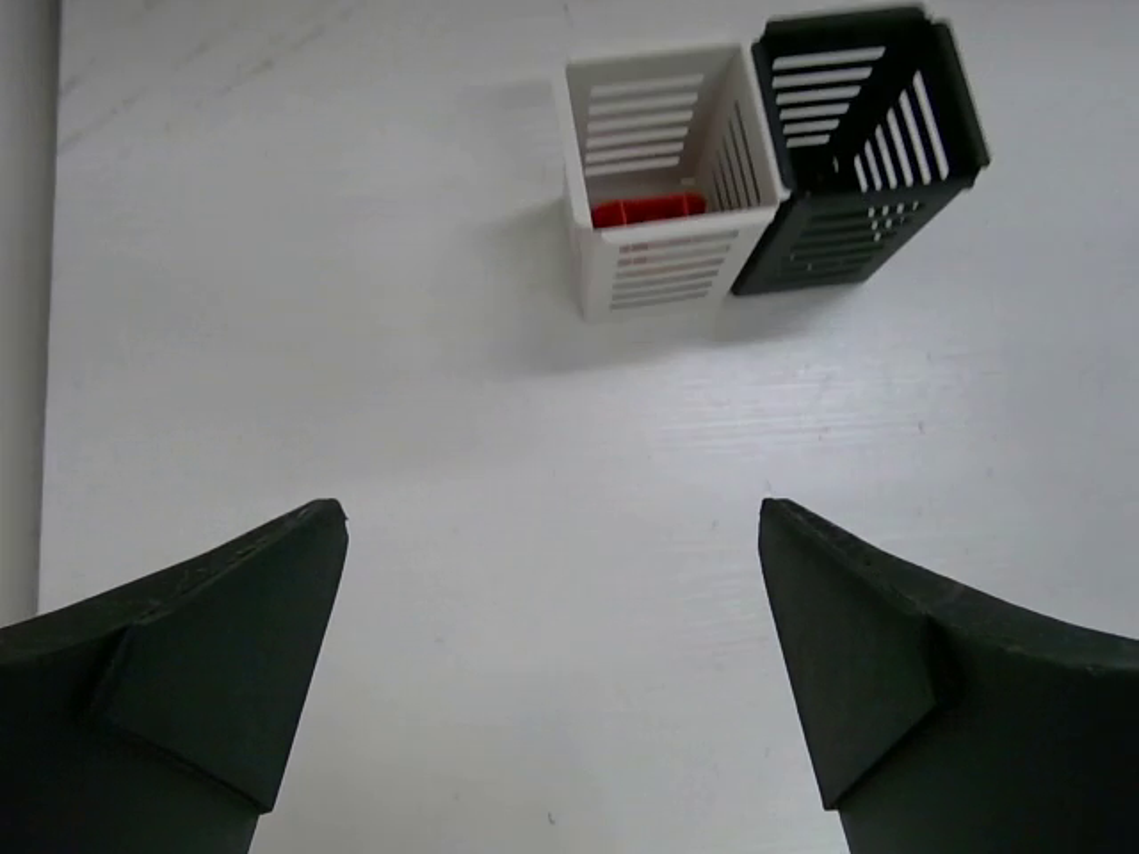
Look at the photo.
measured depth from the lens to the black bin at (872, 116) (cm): 33.9
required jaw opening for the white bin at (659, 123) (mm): 84
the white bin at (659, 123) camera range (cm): 33.0
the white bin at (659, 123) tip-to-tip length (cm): 11.9
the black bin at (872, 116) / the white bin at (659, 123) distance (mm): 107
